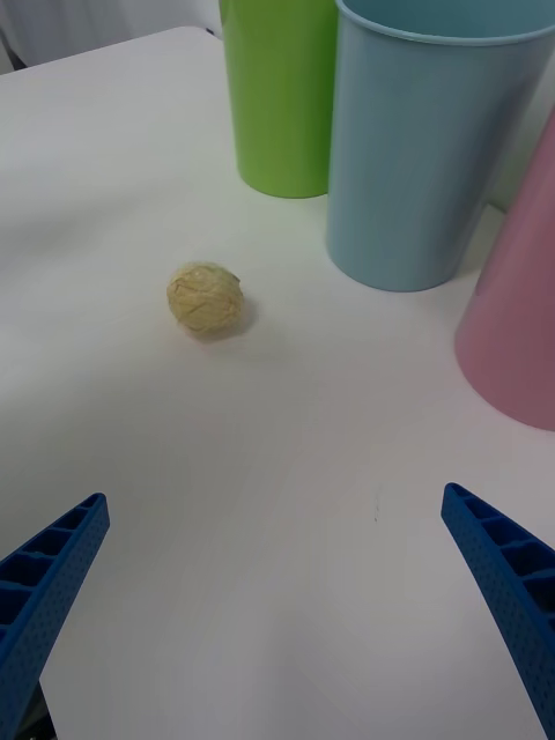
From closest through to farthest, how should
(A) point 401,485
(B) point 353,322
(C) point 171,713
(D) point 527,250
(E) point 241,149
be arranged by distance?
(C) point 171,713 < (D) point 527,250 < (A) point 401,485 < (B) point 353,322 < (E) point 241,149

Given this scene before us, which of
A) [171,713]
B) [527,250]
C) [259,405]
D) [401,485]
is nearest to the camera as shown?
[171,713]

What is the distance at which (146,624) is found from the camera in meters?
0.293

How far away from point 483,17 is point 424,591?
1.511 feet

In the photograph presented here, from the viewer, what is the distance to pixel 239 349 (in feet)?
1.382

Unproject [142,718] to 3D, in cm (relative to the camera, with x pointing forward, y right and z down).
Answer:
(26.5, -7.7, 20.4)

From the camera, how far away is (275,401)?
38.9 centimetres

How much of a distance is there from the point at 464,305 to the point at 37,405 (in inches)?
16.05

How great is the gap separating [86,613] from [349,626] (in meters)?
0.173

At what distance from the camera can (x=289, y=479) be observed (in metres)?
0.349

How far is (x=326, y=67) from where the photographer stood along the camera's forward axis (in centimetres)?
43.8

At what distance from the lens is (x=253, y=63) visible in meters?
0.444

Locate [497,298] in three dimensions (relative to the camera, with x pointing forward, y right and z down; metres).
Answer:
(0.334, 0.166, -0.055)

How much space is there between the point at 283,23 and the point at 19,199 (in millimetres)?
378

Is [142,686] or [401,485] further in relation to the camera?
[401,485]

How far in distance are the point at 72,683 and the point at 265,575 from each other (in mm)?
134

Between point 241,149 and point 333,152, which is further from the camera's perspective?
point 241,149

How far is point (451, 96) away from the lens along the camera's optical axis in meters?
0.305

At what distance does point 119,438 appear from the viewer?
371 mm

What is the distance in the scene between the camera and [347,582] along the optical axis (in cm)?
30.6

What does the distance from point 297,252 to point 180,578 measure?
1.123 ft

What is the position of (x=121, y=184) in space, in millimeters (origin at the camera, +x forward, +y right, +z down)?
(579, -193, -243)

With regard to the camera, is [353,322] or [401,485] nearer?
[401,485]
